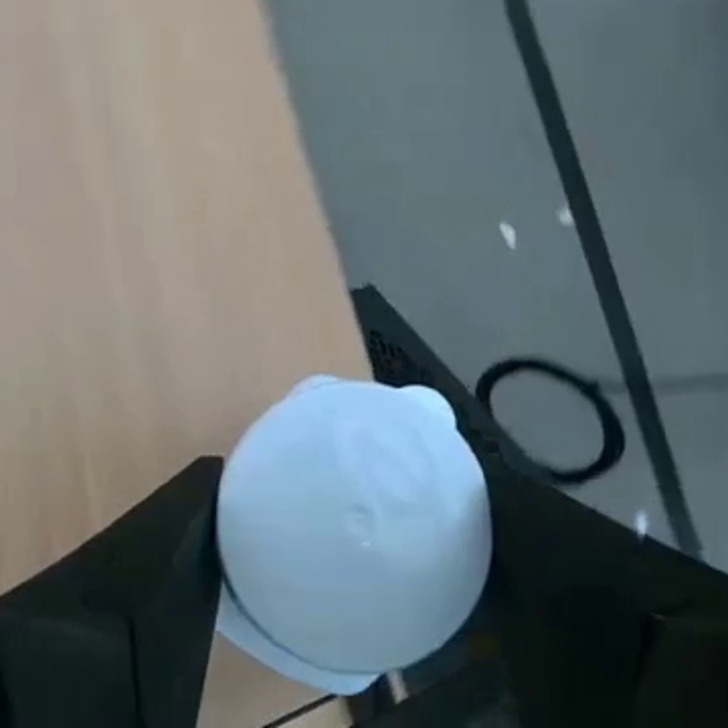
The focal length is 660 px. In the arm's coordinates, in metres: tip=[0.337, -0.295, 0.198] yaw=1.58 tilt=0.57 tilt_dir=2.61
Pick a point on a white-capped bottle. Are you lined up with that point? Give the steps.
White-capped bottle: pixel (354, 530)
Going straight down, the gripper lands at: (338, 480)
Error right in the image ≈ -0.009 m (measured parallel to the ground, though from here the point appears right of the landing spot)
Error up in the image ≈ -0.005 m
Image right, in the arm's axes = (cos(yaw), sin(yaw)) = (cos(1.58), sin(1.58)) = (-0.009, 1.000)
Image up, in the arm's axes = (-sin(yaw), cos(yaw)) = (-1.000, -0.009)
Move = error right · image right + error up · image up = -0.009 · (-0.009, 1.000) + (-0.005) · (-1.000, -0.009) = (0.005, -0.009) m
Target = tip + move = (0.337, -0.295) + (0.005, -0.009) = (0.342, -0.304) m
Length of the move = √(0.005² + (-0.009)²) = 0.010 m
Lined up (within 0.02 m)? 0.010 < 0.02, so yes
